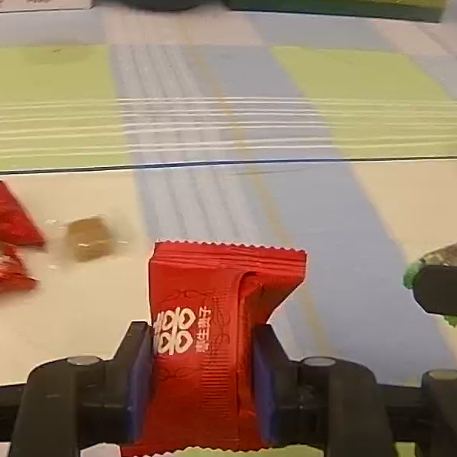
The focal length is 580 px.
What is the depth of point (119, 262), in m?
0.298
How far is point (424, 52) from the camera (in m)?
0.565
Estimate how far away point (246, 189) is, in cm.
35.7
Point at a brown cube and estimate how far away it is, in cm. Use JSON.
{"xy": [87, 238], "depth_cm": 29.6}
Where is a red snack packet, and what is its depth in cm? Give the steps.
Position in the image: (212, 294)
Edges: (200, 445), (230, 245)
Apparent size = sqrt((230 - 200)^2 + (445 - 245)^2) = 202 px
Actual size ≈ 5.4 cm
Depth = focal length * actual size / apparent size = 580 * 5.4 / 202 = 15.5 cm
